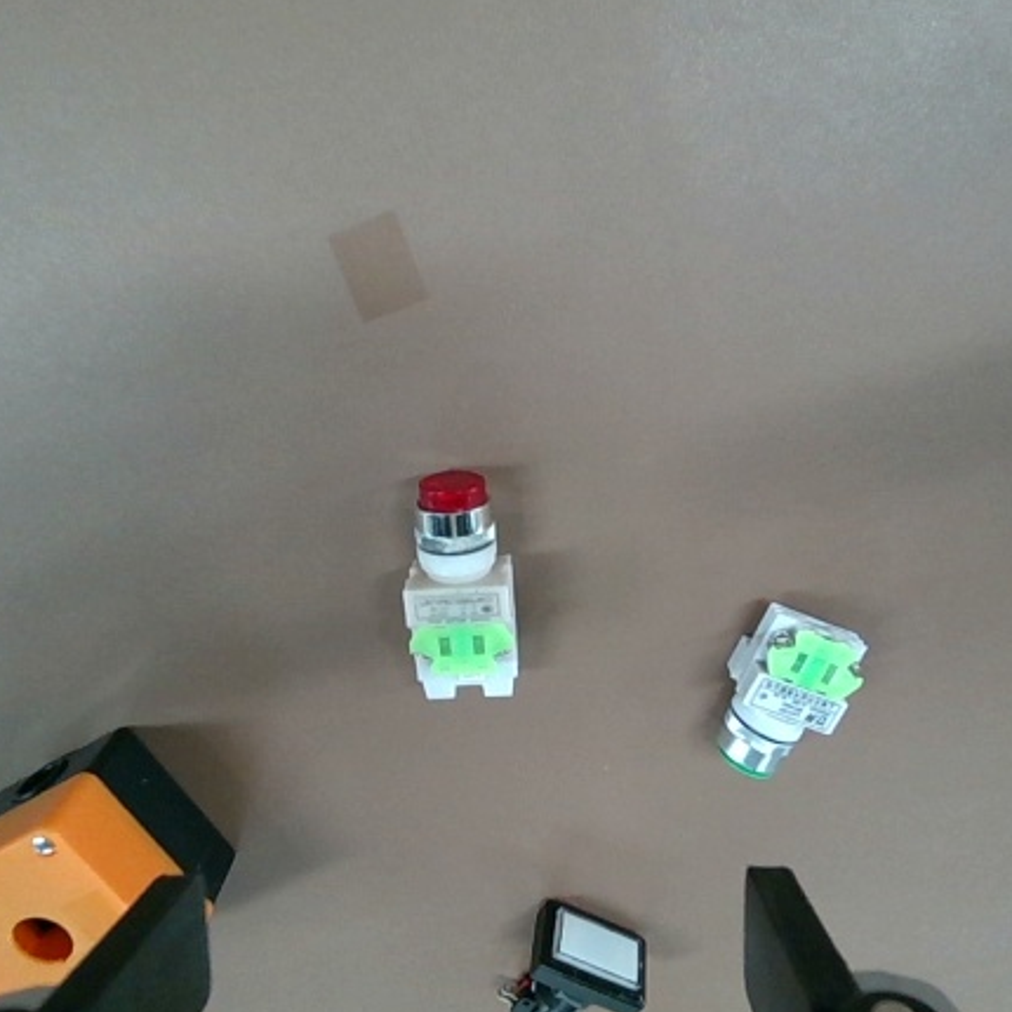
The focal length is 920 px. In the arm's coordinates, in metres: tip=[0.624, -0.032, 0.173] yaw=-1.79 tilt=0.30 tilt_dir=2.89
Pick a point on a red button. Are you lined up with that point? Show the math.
Red button: pixel (455, 594)
Where the gripper would land: (514, 525)
Gap right in the picture ≈ -0.020 m
Gap up in the picture ≈ -0.014 m
Picture right, in the arm's axes = (cos(yaw), sin(yaw)) = (cos(-1.79), sin(-1.79)) = (-0.217, -0.976)
Picture up, in the arm's axes = (-sin(yaw), cos(yaw)) = (0.976, -0.217)
Move = gap right · picture right + gap up · picture up = -0.020 · (-0.217, -0.976) + (-0.014) · (0.976, -0.217) = (-0.009, 0.023) m
New position = tip + move = (0.624, -0.032) + (-0.009, 0.023) = (0.615, -0.009) m
Distance to move = √((-0.009)² + 0.023²) = 0.025 m
Lined up (within 0.02 m)? 0.025 ≥ 0.02, so no
